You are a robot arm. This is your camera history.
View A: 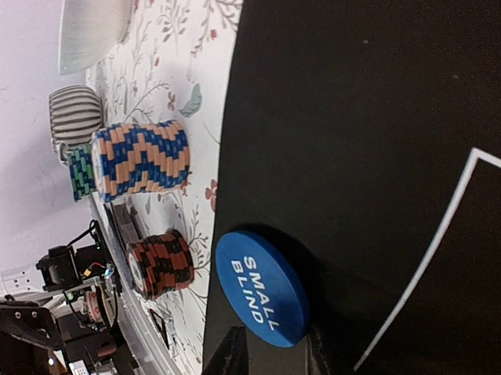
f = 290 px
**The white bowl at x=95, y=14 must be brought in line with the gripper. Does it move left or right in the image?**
right

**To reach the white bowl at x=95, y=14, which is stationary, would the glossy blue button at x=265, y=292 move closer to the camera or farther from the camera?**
farther

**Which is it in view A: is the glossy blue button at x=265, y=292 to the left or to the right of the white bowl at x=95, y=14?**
right

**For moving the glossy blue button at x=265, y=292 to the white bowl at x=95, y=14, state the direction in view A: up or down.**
up

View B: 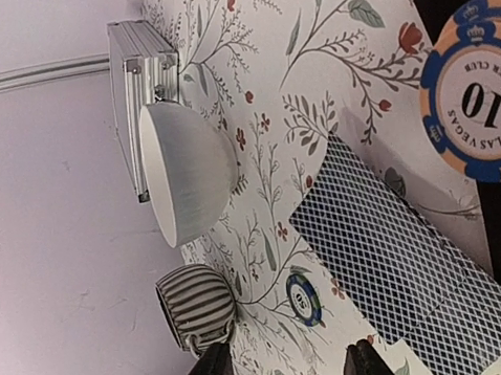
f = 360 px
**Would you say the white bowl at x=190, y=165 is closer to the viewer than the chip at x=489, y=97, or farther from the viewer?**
farther

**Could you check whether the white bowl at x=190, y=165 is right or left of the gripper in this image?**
left

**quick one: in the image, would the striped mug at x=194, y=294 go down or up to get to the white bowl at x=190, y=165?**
up

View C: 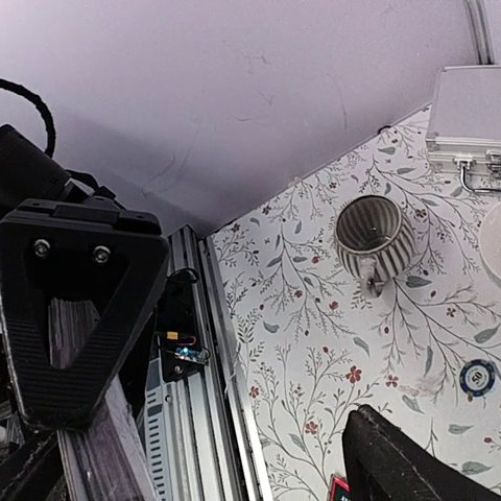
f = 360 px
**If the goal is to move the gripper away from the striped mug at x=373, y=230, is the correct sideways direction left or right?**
left

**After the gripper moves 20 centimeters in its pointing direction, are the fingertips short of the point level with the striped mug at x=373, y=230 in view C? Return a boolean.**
true

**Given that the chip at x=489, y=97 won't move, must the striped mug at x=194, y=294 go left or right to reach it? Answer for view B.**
right

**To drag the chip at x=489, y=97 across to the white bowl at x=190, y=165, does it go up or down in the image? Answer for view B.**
down

